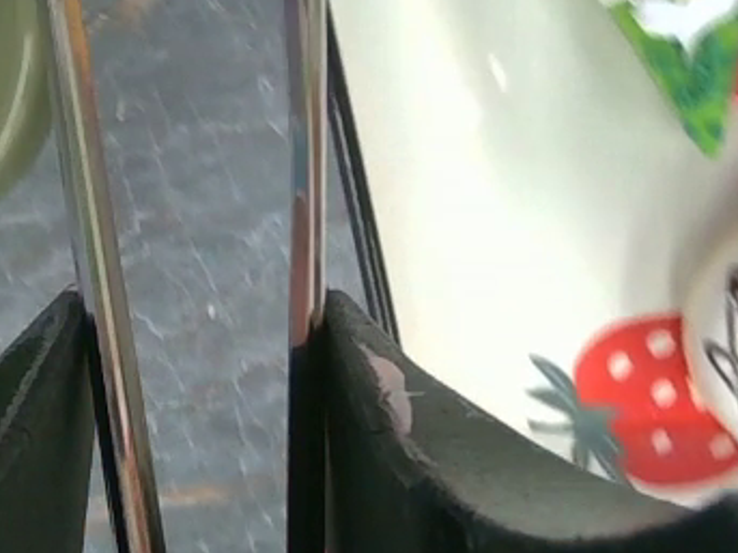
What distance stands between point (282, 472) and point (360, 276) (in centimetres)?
7.9

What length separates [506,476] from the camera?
0.082 meters

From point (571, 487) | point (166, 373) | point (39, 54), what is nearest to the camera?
point (571, 487)

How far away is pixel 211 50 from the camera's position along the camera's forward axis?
0.281m

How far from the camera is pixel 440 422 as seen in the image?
9.5cm

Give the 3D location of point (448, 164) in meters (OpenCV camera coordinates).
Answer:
(0.021, -0.032, 0.265)

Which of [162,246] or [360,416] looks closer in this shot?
[360,416]

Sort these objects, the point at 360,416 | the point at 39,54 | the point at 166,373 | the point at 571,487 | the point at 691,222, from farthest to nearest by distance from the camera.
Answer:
the point at 166,373, the point at 39,54, the point at 691,222, the point at 360,416, the point at 571,487

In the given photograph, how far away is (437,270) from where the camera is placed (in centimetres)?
27.2

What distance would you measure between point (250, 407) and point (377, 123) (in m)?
0.105

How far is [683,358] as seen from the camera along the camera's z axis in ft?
0.862

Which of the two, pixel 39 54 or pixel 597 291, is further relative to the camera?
pixel 39 54

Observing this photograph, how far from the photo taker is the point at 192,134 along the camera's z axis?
11.40 inches

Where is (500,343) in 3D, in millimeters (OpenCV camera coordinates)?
(35, 18, 274)

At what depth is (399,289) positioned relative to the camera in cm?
27.0

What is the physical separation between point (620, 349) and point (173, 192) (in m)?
0.141

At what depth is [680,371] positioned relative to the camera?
26.4 cm

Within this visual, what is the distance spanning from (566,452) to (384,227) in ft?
0.262

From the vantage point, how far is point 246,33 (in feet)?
0.908

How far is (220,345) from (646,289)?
0.427 ft

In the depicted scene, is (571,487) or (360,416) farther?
(360,416)

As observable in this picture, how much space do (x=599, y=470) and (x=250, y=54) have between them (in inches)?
6.05

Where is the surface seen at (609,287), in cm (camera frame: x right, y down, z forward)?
(6.3, 0.2, 26.2)
